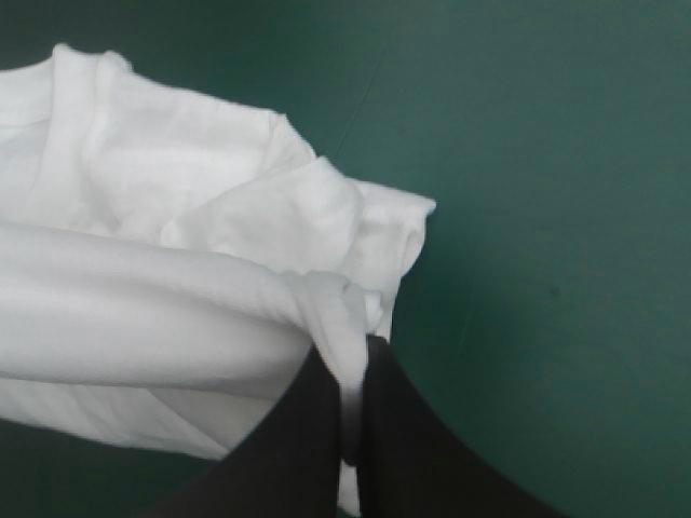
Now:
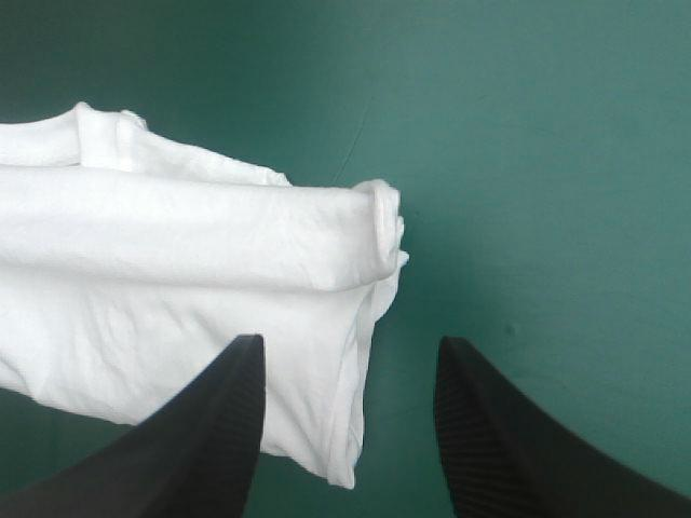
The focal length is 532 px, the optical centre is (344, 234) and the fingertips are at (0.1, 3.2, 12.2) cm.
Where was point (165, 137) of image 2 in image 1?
[152, 79]
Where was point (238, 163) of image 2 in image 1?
[235, 106]
